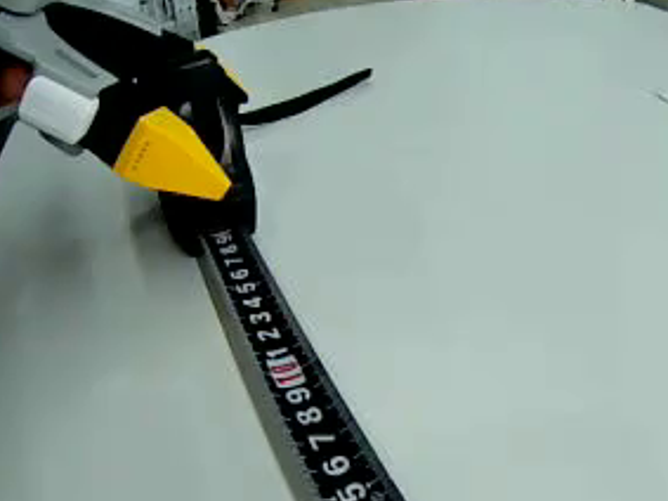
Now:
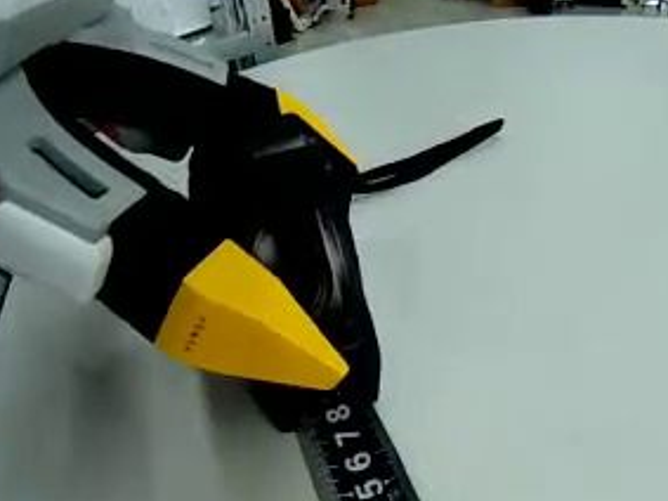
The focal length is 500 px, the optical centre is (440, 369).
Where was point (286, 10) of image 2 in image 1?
[212, 4]
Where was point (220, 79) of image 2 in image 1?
[157, 32]
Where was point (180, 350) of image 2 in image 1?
[130, 170]
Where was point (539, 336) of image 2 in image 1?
[371, 190]
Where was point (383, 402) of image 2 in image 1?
[255, 233]
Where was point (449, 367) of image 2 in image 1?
[304, 210]
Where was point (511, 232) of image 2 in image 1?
[363, 136]
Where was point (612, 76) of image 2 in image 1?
[482, 37]
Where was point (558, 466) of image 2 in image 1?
[373, 257]
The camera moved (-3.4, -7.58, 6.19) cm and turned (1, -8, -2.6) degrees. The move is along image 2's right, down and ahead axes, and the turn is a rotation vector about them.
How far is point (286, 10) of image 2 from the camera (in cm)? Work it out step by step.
In image 1: (212, 4)
Lens distortion: too large to triangulate
Depth ~ 292.6 cm
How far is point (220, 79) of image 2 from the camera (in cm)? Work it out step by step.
In image 1: (157, 32)
Lens distortion: too large to triangulate
Depth ~ 14.8 cm
